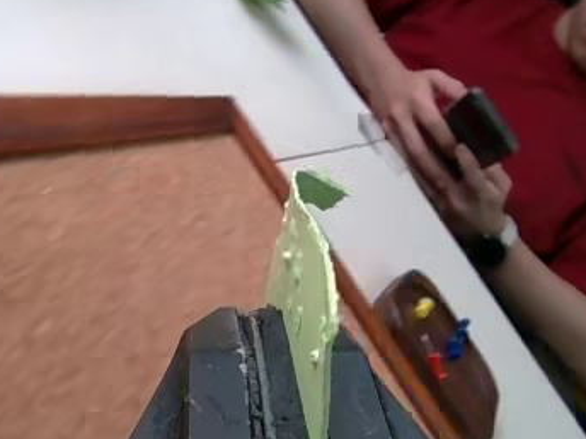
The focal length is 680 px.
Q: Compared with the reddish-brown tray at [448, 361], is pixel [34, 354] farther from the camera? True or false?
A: false
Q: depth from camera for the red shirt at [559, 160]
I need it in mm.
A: 901
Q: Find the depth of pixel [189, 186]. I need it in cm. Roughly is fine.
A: 25
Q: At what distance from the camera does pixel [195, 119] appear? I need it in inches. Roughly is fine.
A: 11
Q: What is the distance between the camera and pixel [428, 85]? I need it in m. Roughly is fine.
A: 0.78
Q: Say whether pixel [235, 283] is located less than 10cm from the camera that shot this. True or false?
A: false
